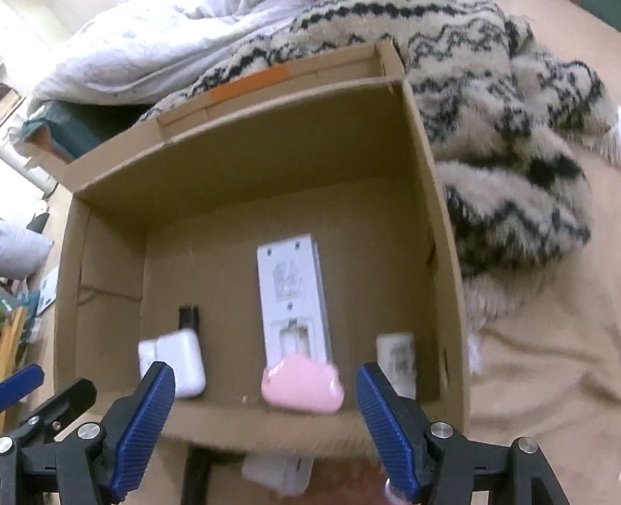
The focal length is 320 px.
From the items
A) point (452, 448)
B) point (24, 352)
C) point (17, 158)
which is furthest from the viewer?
point (17, 158)

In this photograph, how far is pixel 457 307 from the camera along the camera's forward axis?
0.401 ft

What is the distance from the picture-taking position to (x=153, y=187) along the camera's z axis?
0.795 feet

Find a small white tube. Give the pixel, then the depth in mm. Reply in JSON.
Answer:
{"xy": [395, 357], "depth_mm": 191}

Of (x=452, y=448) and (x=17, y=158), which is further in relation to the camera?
(x=17, y=158)

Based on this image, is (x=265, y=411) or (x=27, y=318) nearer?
(x=265, y=411)

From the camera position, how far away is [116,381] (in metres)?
0.240

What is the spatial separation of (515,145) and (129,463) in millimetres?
279

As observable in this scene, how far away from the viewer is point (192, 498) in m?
0.180

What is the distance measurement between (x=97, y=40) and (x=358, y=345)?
767 mm

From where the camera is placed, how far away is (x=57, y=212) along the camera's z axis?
1.784 metres

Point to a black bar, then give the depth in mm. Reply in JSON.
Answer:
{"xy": [196, 484], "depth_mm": 189}

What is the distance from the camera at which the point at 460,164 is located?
211 mm

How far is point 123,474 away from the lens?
0.054m

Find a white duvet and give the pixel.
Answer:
(218,5)

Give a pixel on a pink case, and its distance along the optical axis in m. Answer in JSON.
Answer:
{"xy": [303, 384], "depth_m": 0.191}

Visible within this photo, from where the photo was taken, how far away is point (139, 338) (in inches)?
11.12

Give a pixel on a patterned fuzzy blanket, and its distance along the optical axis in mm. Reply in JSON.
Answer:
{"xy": [501, 134], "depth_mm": 200}

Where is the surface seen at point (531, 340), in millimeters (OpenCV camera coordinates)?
(162, 56, 182)

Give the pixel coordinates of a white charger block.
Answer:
(175, 358)

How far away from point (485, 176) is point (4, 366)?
1.676m

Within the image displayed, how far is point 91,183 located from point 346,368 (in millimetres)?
256

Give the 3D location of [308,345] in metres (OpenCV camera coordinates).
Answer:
(-0.001, 0.064, 0.214)
